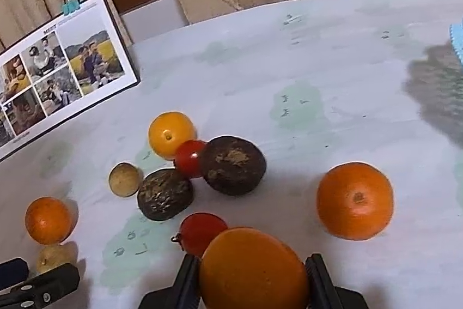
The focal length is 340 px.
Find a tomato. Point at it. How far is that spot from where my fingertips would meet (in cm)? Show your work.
Where the fingertips would meet: at (252, 273), depth: about 12.9 cm
Tomato: at (200, 227), depth: about 17.8 cm
Ahead = object depth - fingertip depth = 17.8 - 12.9 = 4.9 cm
Right of the fingertips: about -2.8 cm
Down from the fingertips: about -1.1 cm
Straight-line distance = sqrt(ahead^2 + right^2 + down^2) = sqrt(4.9^2 + (-2.8)^2 + (-1.1)^2) = 5.7 cm
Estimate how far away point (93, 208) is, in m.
0.26
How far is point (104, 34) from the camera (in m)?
0.40
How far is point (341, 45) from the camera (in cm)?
33.7
